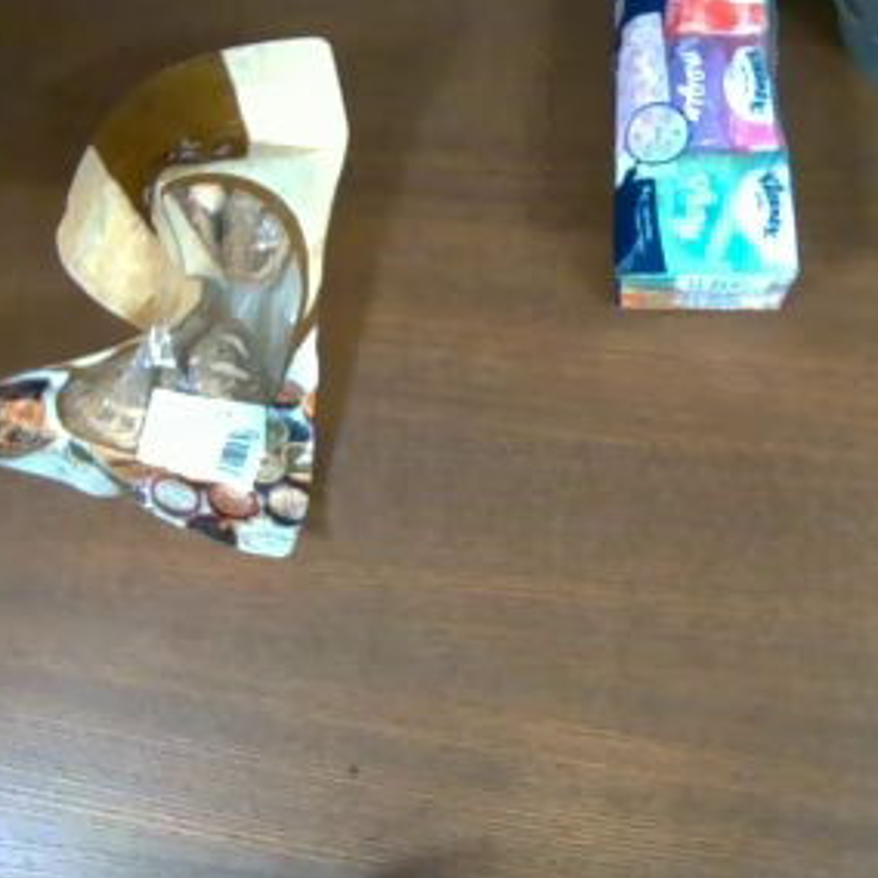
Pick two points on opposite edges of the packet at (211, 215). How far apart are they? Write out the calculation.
True size ≈ 19.8 cm
Endpoints: (113, 495), (272, 43)
Size in pixels = √((272 - 113)² + (495 - 43)²) = 479 px
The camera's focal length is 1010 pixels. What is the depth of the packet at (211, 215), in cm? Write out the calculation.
Distance from the camera = focal length · true size / size in pixels = 1010 · 19.8 / 479 = 41.7 cm
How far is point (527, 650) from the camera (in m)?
0.423
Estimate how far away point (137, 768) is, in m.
0.422
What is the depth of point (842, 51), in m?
0.475
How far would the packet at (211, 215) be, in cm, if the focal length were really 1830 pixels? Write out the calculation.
Distance from the camera = focal length · true size / size in pixels = 1830 · 19.8 / 479 = 75.6 cm
